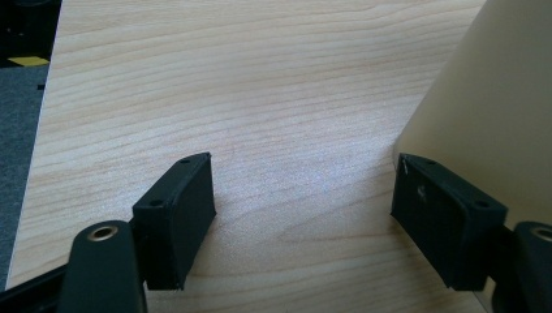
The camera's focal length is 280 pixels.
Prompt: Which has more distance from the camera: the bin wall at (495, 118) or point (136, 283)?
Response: The bin wall at (495, 118)

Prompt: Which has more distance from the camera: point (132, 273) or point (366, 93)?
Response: Point (366, 93)

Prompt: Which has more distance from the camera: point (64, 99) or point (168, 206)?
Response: Point (64, 99)

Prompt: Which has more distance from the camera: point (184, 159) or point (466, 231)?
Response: Point (184, 159)

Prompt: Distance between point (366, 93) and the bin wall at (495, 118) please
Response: 0.071m

